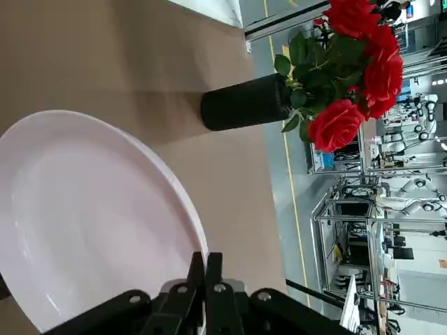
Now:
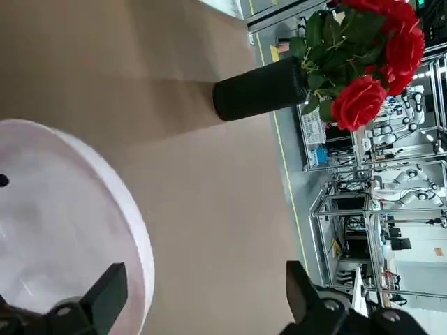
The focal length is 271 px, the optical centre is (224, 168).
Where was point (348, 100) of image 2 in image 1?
[324, 123]
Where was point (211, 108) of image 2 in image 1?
[199, 118]
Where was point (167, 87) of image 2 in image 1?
[152, 99]
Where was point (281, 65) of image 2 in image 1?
[265, 82]
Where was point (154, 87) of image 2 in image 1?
[137, 99]
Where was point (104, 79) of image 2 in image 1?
[85, 94]
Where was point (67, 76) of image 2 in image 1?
[47, 92]
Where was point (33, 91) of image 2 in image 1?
[11, 107]
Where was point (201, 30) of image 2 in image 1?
[193, 41]
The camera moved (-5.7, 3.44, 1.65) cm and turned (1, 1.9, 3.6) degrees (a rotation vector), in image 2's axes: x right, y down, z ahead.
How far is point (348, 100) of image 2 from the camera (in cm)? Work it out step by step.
In image 1: (324, 123)
Lens distortion: small
Without the rotation = (324, 123) rotated by (-1, -1.9, -3.6) degrees = (311, 123)
Parallax in x = 311 - 348 = -37 px
Pixels from centre = 311 - 224 = 87 px
Depth = (focal length * move right - pixels from centre * move ahead) / parallax = (271 * (-5.7) - 87 * 1.65) / (-37) = (-1544.7 - 143.55) / (-37) = -1688.25 / (-37) = 45.6 cm
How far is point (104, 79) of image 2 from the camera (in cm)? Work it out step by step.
In image 1: (85, 94)
Lens distortion: small
Without the rotation = (85, 94) rotated by (-1, -1.9, -3.6) degrees = (70, 107)
Parallax in x = 70 - 104 = -34 px
Pixels from centre = 70 - 224 = -154 px
Depth = (focal length * move right - pixels from centre * move ahead) / parallax = (271 * (-5.7) - (-154) * 1.65) / (-34) = (-1544.7 - (-254.1)) / (-34) = -1290.6 / (-34) = 38.0 cm
